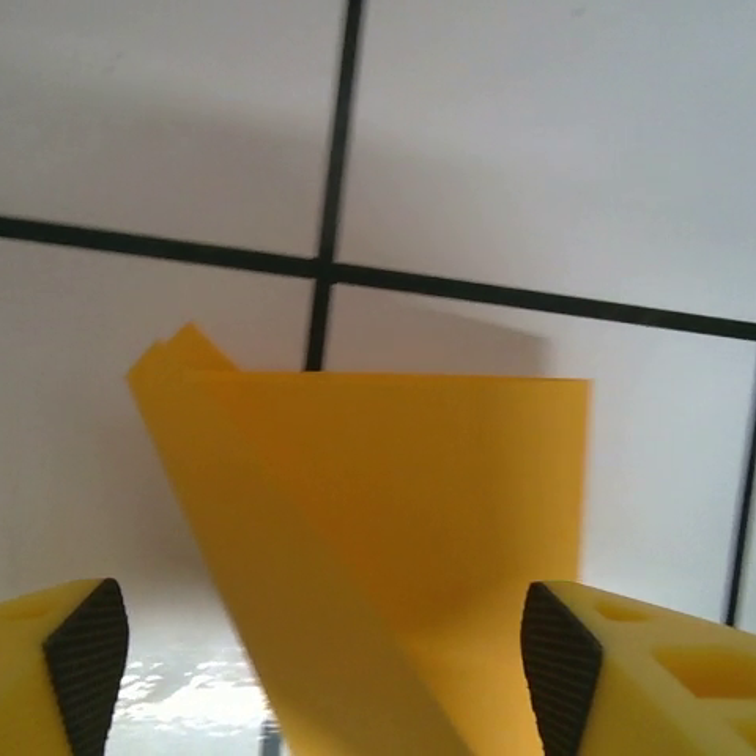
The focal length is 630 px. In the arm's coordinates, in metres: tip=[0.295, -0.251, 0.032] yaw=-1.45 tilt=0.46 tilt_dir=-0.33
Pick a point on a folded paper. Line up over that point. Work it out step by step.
Folded paper: pixel (413, 504)
Spot straight below the gripper: (295, 555)
Offset right in the image ≈ 0.023 m
Offset up in the image ≈ 0.009 m
Image right, in the arm's axes = (cos(yaw), sin(yaw)) = (cos(-1.45), sin(-1.45)) = (0.121, -0.993)
Image up, in the arm's axes = (-sin(yaw), cos(yaw)) = (0.993, 0.121)
Move = offset right × image right + offset up × image up = 0.023 × (0.121, -0.993) + 0.009 × (0.993, 0.121) = (0.012, -0.022) m
Goal = tip + move = (0.295, -0.251) + (0.012, -0.022) = (0.307, -0.273) m
Distance to move = √(0.012² + (-0.022)²) = 0.025 m
Lined up before the move (within 0.02 m)? 0.025 ≥ 0.02, so no
